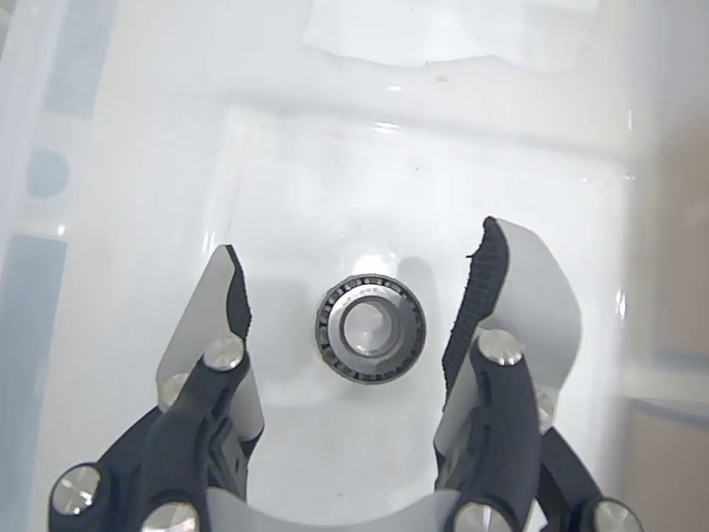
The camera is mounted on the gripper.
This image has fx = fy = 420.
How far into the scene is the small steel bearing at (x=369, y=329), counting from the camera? Roughly 15.2 cm.
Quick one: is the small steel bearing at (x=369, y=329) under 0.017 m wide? no
